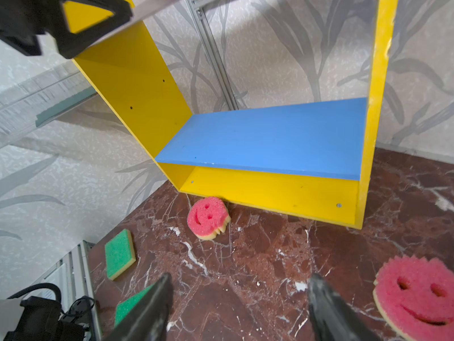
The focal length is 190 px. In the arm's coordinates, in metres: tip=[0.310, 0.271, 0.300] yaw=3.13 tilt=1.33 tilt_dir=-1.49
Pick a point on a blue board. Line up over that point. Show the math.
Blue board: pixel (267, 141)
Going straight down, the gripper lands: below the image
Error right in the image ≈ 0.018 m
Error up in the image ≈ 0.306 m
Image right, in the arm's axes = (cos(yaw), sin(yaw)) = (cos(3.13), sin(3.13)) = (-1.000, 0.012)
Image up, in the arm's axes = (-sin(yaw), cos(yaw)) = (-0.012, -1.000)
Move = error right · image right + error up · image up = 0.018 · (-1.000, 0.012) + 0.306 · (-0.012, -1.000) = (-0.022, -0.306) m
Goal = tip + move = (0.310, 0.271) + (-0.022, -0.306) = (0.288, -0.035) m
Length of the move = √((-0.022)² + (-0.306)²) = 0.307 m
Lined up already (within 0.02 m)? 0.307 ≥ 0.02, so no
